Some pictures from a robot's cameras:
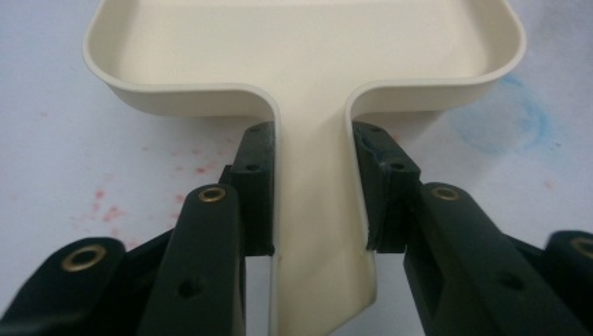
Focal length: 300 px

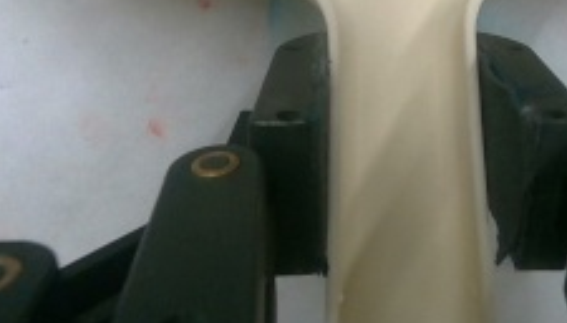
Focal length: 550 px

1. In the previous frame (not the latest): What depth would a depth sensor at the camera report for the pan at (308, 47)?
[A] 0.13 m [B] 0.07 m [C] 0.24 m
A
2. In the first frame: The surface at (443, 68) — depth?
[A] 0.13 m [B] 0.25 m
A
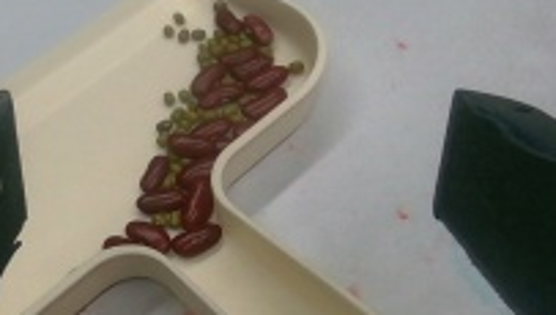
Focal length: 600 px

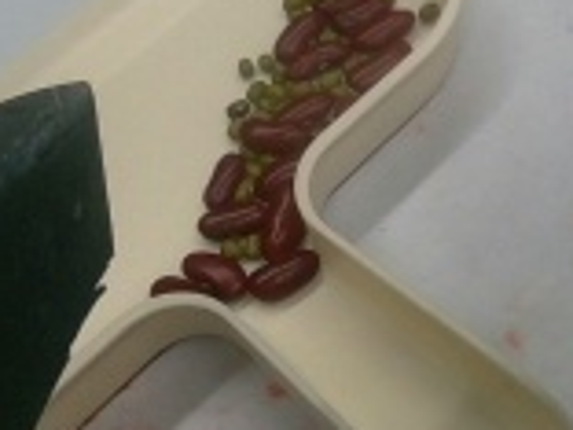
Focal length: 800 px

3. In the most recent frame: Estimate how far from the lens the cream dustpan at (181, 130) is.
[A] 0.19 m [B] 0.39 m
A
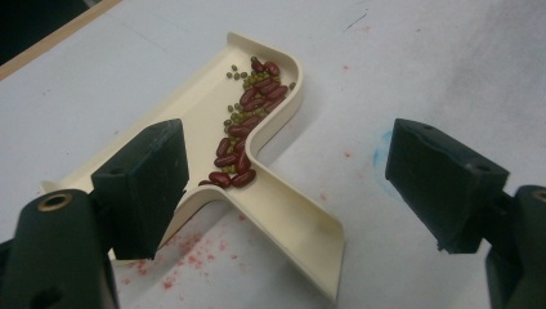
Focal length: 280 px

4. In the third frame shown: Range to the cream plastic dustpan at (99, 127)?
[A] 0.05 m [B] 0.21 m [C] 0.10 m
B
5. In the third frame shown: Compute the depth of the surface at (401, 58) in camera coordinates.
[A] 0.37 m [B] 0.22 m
B
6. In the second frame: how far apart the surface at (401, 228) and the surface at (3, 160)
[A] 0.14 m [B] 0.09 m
B
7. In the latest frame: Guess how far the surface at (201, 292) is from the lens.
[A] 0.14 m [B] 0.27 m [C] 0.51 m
A
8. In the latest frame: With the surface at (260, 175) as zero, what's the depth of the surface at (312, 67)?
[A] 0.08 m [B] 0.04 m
B
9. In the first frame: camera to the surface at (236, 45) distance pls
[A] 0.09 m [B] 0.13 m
B
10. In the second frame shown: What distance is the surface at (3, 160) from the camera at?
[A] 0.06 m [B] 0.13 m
B
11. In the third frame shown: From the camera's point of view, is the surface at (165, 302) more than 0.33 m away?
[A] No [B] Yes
A
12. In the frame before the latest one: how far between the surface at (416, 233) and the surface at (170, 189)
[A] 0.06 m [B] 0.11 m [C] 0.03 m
A
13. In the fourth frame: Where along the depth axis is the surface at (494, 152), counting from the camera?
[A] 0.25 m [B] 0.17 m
B
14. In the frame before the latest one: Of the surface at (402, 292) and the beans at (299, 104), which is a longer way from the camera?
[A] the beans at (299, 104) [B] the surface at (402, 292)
A
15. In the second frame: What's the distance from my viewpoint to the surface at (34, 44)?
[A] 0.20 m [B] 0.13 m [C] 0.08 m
B
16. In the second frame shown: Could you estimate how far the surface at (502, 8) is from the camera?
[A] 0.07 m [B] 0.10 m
B
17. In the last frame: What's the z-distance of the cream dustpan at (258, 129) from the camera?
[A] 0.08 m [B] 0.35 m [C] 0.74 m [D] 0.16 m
D
